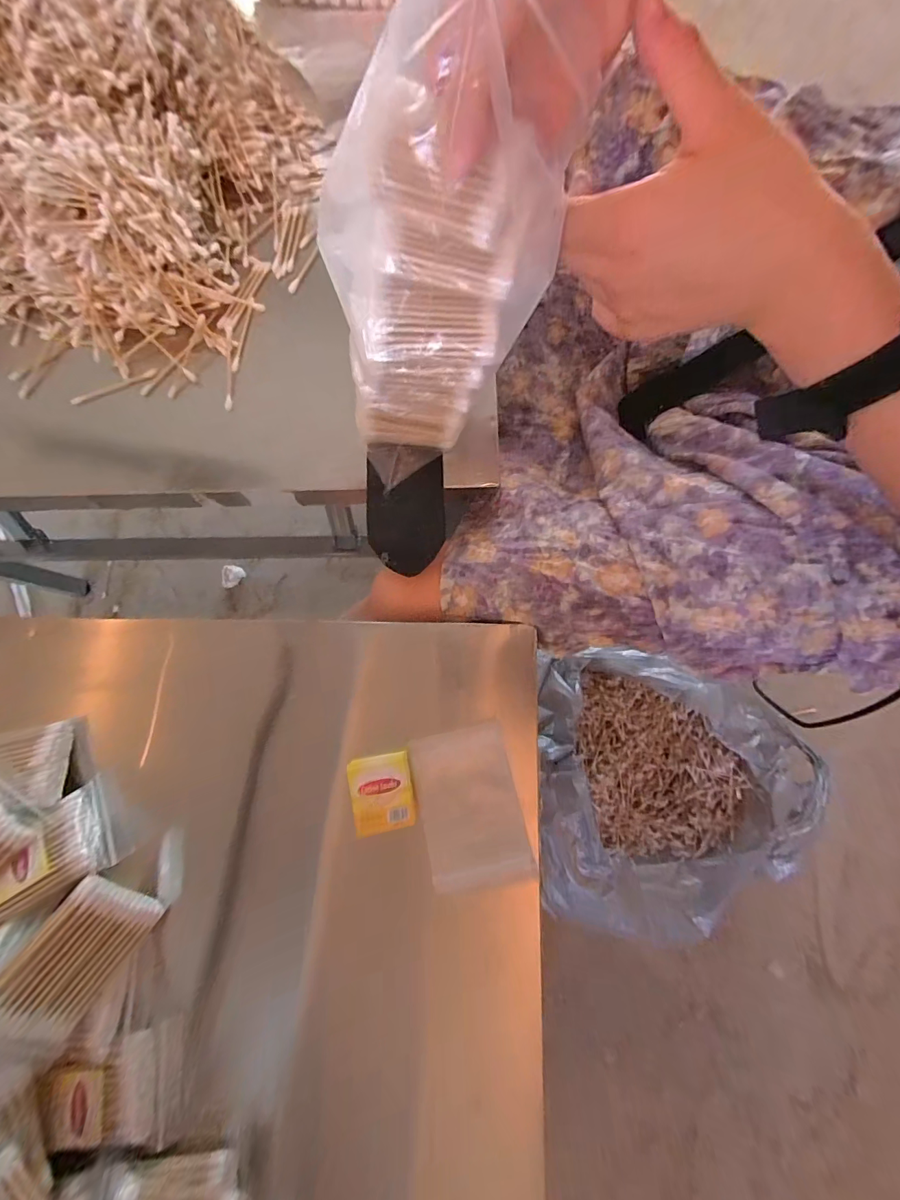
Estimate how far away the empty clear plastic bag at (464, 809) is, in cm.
30.1
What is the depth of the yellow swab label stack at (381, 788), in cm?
29.3
